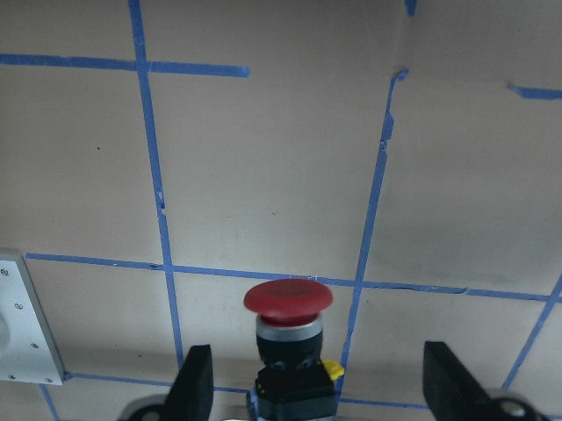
### Which of the surface at column 476, row 356 or the surface at column 160, row 174 is the shorter distance from the camera?
surface at column 160, row 174

### For this image, is the surface at column 53, row 372 less than 100 cm away from the camera?
Yes

### Say the depth of the surface at column 216, row 128. Use centimetres. Round it. Leave out the unit.
41

### Find the depth of the surface at column 11, row 385. Use centimetres. Round it. Leave out the unit.
67

### Range to the surface at column 313, row 64, in centimetres? Round it. Leave out the unit.
37

### What distance is there between the surface at column 119, row 146 and the surface at column 216, row 128, in centimetres? Round it. Leave out the unit.
11

